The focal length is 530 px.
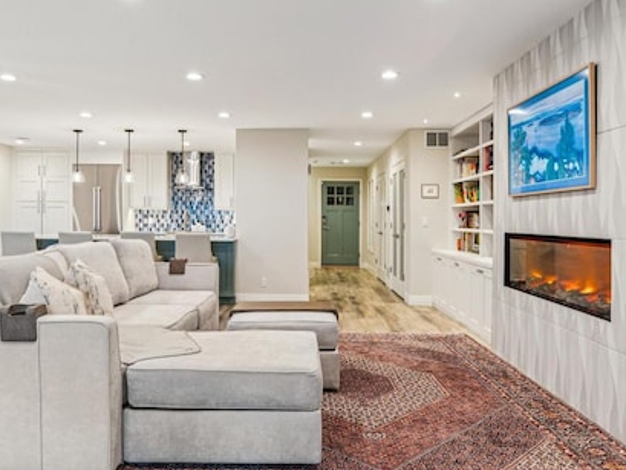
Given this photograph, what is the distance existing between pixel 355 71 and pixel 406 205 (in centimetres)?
345

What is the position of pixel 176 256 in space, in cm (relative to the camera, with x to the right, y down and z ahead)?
(-182, 29, 695)

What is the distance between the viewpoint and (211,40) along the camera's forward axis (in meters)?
3.85

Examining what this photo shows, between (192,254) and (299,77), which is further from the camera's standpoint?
(192,254)

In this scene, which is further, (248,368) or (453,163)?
(453,163)

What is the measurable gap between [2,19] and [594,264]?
13.1 feet

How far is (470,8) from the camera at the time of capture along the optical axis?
10.9 ft

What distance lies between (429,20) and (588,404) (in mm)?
2571

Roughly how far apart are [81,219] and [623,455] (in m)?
9.09

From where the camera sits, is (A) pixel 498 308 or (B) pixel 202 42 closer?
(B) pixel 202 42

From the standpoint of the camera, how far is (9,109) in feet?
20.2

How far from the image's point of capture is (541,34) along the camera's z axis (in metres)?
3.77

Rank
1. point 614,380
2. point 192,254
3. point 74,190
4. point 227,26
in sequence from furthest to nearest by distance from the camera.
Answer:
point 74,190, point 192,254, point 227,26, point 614,380

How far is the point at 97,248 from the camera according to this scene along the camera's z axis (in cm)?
420

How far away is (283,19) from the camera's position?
11.4 feet

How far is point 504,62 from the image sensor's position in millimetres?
4412

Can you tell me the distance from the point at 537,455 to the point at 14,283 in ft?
9.54

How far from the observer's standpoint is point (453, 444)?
9.07 feet

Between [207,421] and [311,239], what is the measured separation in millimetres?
11343

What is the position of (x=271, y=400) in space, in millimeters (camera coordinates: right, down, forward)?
(-192, 757, 2403)

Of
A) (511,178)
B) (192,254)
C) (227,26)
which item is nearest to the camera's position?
(227,26)

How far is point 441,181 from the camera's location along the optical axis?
7.57m

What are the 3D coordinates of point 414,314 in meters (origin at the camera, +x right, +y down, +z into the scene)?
(1.27, 1.01, 6.80)
